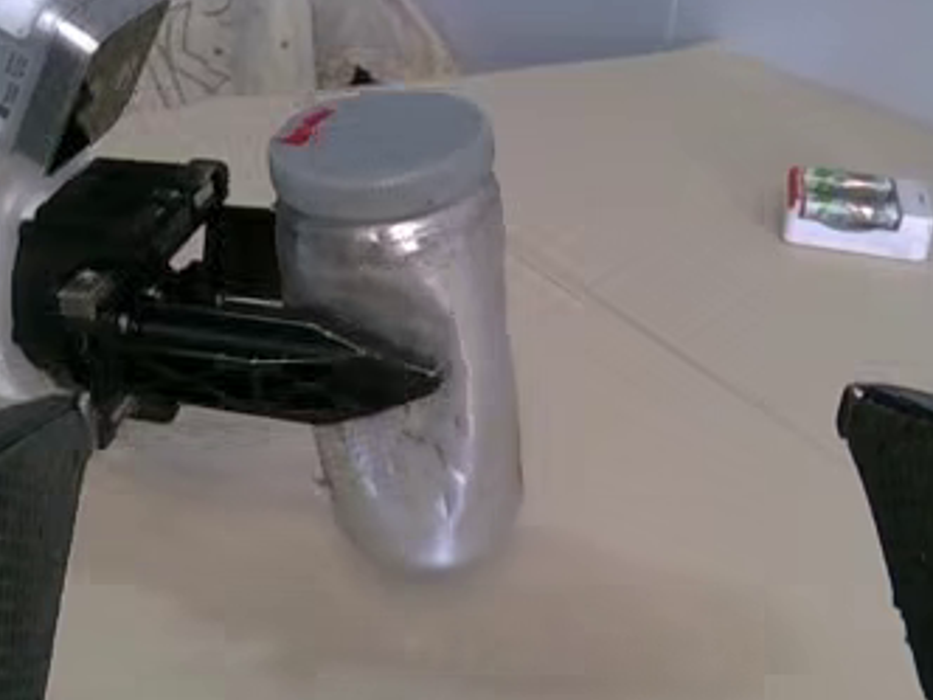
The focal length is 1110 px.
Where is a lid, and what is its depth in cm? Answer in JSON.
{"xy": [377, 156], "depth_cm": 25.2}
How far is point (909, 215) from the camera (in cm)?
55.9
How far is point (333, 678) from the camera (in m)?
0.304
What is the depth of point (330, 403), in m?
0.264
